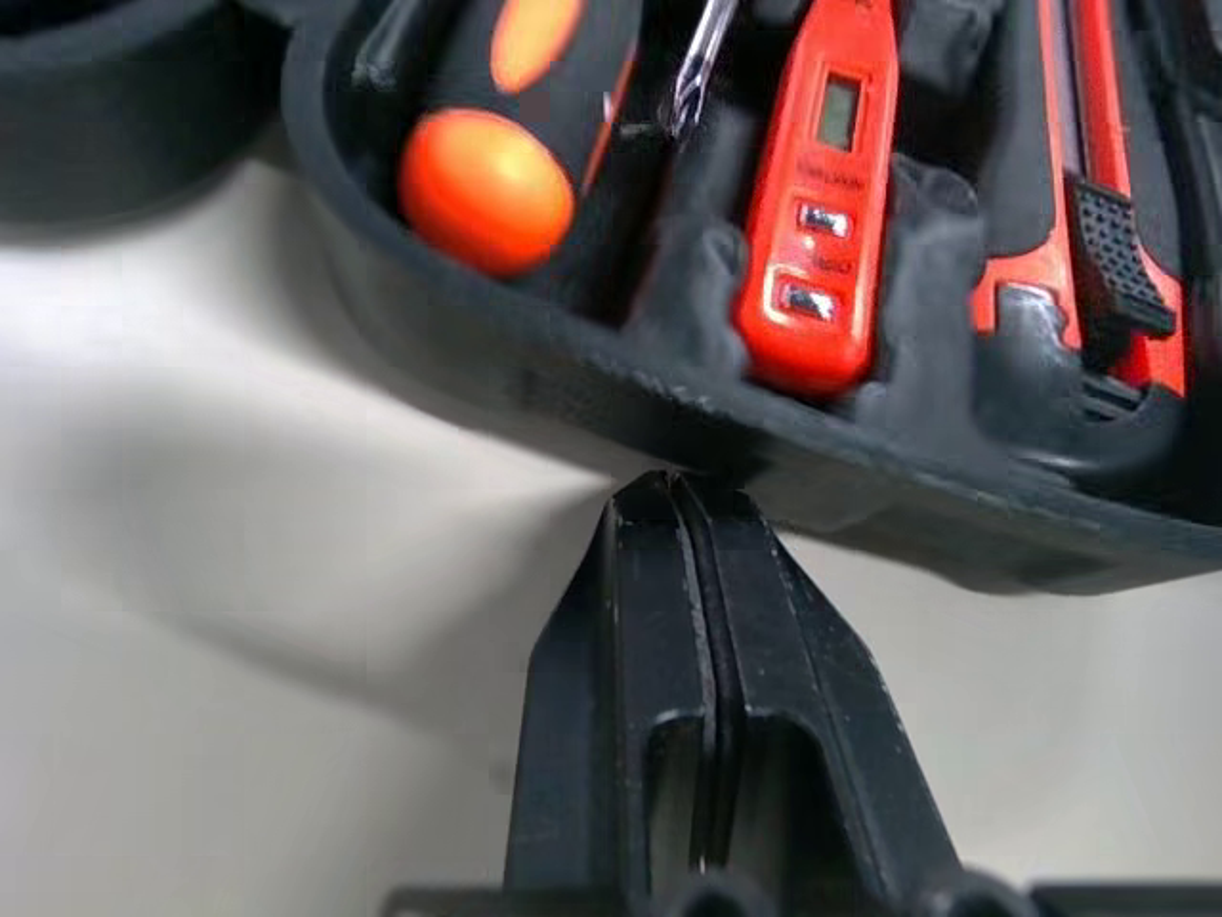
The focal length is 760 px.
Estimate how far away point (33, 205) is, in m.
0.09
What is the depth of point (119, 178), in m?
0.09
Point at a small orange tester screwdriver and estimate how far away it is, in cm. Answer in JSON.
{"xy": [503, 153], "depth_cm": 8.2}
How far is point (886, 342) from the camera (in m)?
0.09
